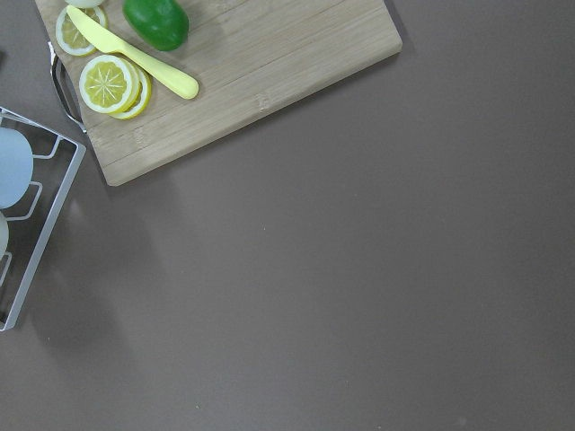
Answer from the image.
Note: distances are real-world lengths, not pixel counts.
Let me check the distance from pixel 361,306 to pixel 437,154. Don't use digits.
Answer:
Seventeen centimetres.
camera to pixel 320,262 distance pls
Don't use digits.
Answer:
Forty-two centimetres.
If I'm looking through this camera, how far away is pixel 361,306? Don't use digits.
Answer:
Forty-one centimetres.
distance camera pixel 139,138
Don't use digits.
Answer:
Forty-three centimetres.
